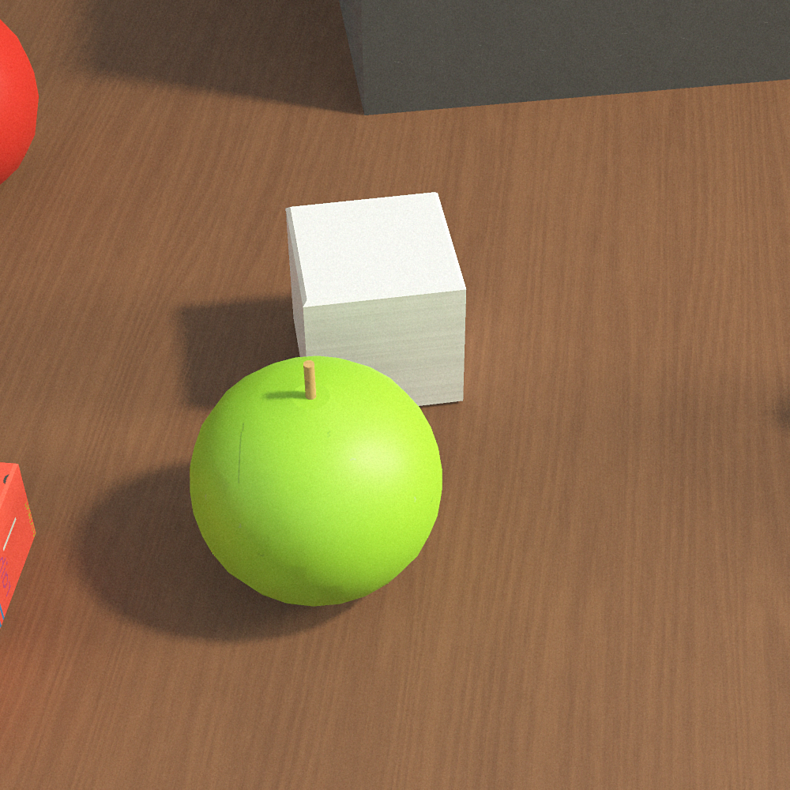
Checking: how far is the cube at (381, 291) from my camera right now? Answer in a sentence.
The distance between the lens and the cube at (381, 291) is 40.8 centimetres.

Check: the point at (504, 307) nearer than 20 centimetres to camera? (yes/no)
No

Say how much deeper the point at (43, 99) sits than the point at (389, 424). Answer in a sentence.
With the point at (389, 424) set to zero depth, the point at (43, 99) sits at 19.5 centimetres.

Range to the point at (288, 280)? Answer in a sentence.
The point at (288, 280) sits 47.9 centimetres from the camera.

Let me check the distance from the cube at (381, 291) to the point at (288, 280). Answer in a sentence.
The direct distance between the cube at (381, 291) and the point at (288, 280) works out to 7.8 centimetres.

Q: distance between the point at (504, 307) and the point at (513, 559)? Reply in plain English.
Straight-line distance, the point at (504, 307) to the point at (513, 559): 9.9 centimetres.

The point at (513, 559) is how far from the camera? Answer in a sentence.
Looking through the camera, the point at (513, 559) is about 39.7 centimetres away.

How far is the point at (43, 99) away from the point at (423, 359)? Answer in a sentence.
Taking depth into account, the point at (43, 99) and the point at (423, 359) are 21.0 centimetres apart.

